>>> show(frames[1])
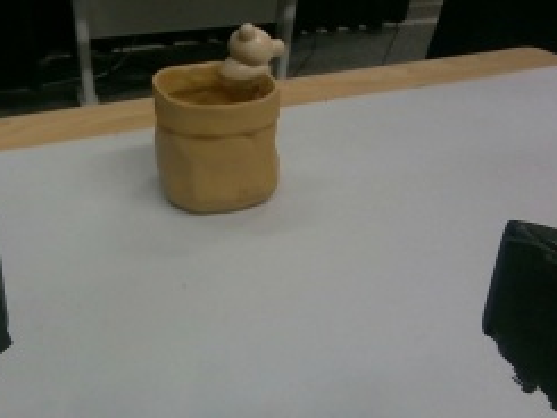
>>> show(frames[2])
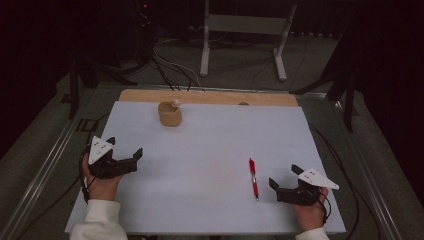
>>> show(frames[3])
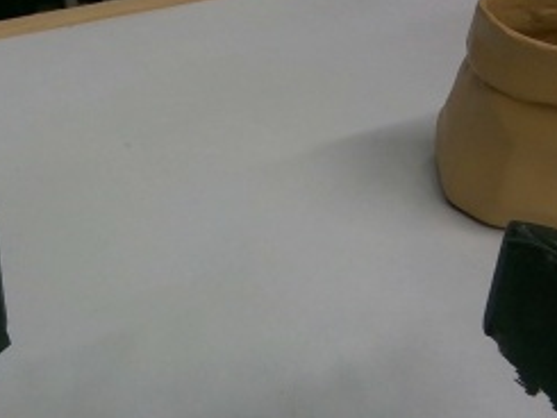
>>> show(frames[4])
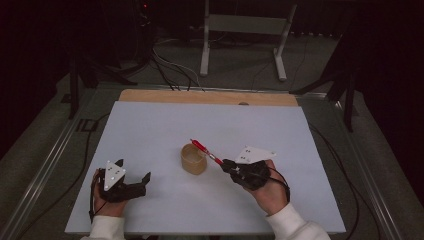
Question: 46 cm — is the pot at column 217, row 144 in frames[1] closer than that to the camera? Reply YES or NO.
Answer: YES

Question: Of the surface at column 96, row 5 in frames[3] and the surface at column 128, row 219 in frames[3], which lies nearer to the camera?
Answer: the surface at column 128, row 219 in frames[3]

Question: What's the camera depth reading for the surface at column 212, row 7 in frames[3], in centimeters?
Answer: 40.4 cm

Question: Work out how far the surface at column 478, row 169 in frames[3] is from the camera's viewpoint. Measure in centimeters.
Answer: 21.1 cm

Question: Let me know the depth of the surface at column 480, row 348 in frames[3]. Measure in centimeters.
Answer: 18.1 cm

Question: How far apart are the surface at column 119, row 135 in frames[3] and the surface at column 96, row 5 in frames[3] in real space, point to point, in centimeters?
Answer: 25.9 cm

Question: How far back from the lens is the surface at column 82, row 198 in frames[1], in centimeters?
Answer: 32.3 cm

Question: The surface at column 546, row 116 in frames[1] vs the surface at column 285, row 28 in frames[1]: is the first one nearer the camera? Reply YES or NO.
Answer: YES

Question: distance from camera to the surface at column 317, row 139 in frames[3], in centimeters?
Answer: 26.9 cm

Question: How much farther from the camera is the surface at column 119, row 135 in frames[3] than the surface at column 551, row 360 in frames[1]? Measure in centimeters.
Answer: 18.2 cm

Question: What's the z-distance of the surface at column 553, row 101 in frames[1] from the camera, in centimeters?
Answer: 52.9 cm

